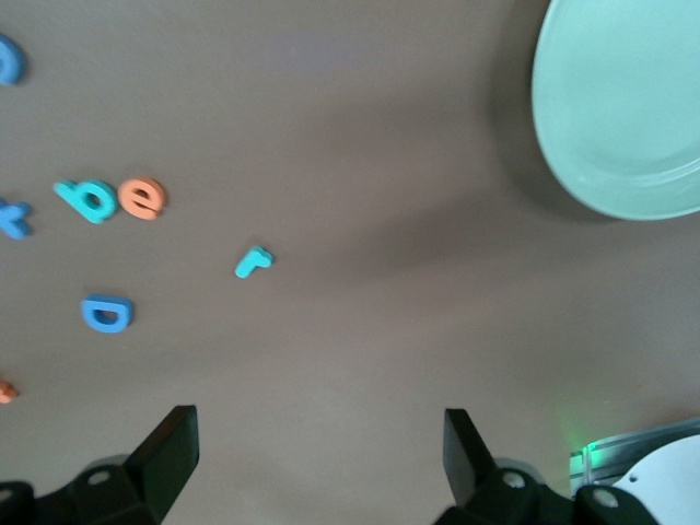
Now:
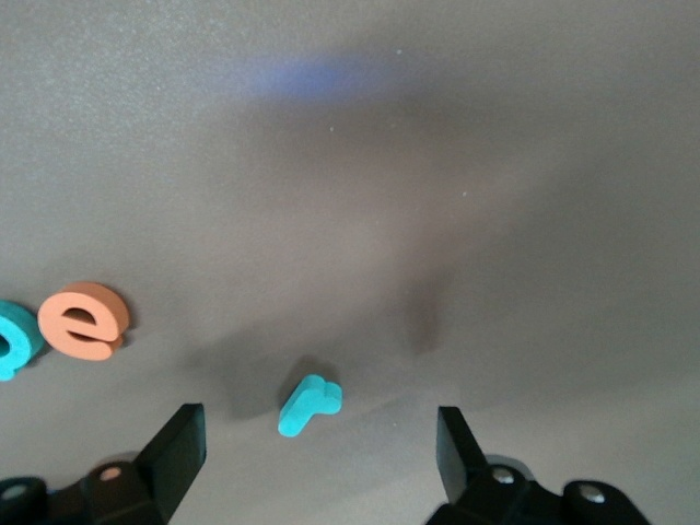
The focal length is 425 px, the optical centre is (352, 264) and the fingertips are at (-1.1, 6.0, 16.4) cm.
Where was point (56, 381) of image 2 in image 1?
[119, 228]
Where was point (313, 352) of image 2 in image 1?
[259, 233]
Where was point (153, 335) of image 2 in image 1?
[177, 210]
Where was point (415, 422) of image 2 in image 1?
[317, 283]
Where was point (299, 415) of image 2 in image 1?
[247, 265]
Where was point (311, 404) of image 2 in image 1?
[254, 260]
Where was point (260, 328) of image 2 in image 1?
[233, 215]
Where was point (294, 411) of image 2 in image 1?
[245, 263]
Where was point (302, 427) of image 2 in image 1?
[248, 272]
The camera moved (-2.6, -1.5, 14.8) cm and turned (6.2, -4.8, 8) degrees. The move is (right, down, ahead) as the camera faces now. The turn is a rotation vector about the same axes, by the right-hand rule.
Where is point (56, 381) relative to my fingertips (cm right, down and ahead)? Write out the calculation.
Match in image 1: (119, 228)
Lens distortion: small
Without the rotation = (119, 228) rotated by (-6.2, 4.8, -8) degrees = (164, 304)
Parallax in x = 164 - 56 = 108 px
Pixels from centre = 164 - 352 = -188 px
Depth = (focal length × move right - pixels from centre × move ahead) / parallax = (425 × (-2.6) - (-188) × 14.8) / 108 = (-1105 - (-2782.4)) / 108 = 1677.4 / 108 = 15.5 cm
Right of the camera ≈ -10.9 cm
Down from the camera ≈ 4.4 cm
From the fingertips = (right, down, depth) - fingertips = (-10.9, 4.4, 15.5) - (-1.1, 6.0, 16.4) = (-9.8, -1.6, -0.9) cm
Between the fingers? no
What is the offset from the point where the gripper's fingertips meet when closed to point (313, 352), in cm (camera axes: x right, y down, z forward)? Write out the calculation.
Match in image 1: (259, 233)
Lens distortion: small
Without the rotation = (259, 233) rotated by (-6.2, 4.8, -8) degrees = (296, 290)
Parallax in y = 290 - 352 = -62 px
Pixels from centre = 290 - 264 = 26 px
Depth = (focal length × move down - pixels from centre × move ahead) / parallax = (425 × (-1.5) - 26 × 14.8) / (-62) = (-637.5 - 384.8) / (-62) = -1022.3 / (-62) = 16.5 cm
Right of the camera = (x - centre x) × depth / focal length = (313 - 352) × 16.5 / 425 = -1.5 cm
Down from the camera = (y - centre y) × depth / focal length = (352 - 264) × 16.5 / 425 = 3.4 cm
From the fingertips = (right, down, depth) - fingertips = (-1.5, 3.4, 16.5) - (-1.1, 6.0, 16.4) = (-0.4, -2.6, 0.1) cm
Between the fingers? no
